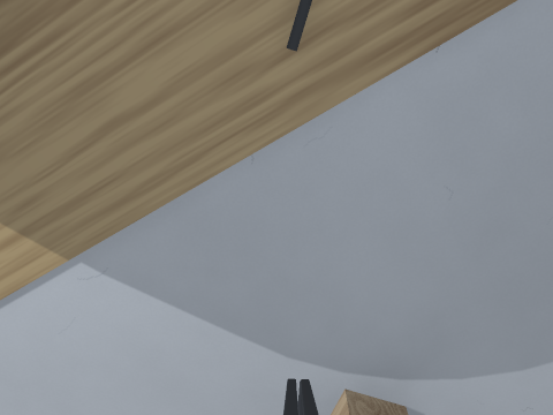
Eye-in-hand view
Question: Compute the depth of the point at (197, 332) in camera coordinates. Use inches. Leave out the unit.
Answer: 7.0

Question: the point at (169, 176) vs the point at (271, 399), which is further away
Answer: point at (271, 399)

Question: From where this photo was taken, how far away is the point at (270, 291) (inches)? Leave out the unit.
Answer: 6.7

Question: Along the viewing direction, how far away is the point at (207, 73) (inches)? Leave out the unit.
Answer: 5.4

Question: Range to the point at (441, 30) (inches)? Leave out the unit.
Answer: 5.2

Question: What's the depth of the point at (58, 391) in this frame (inches)? Leave out the unit.
Answer: 7.5

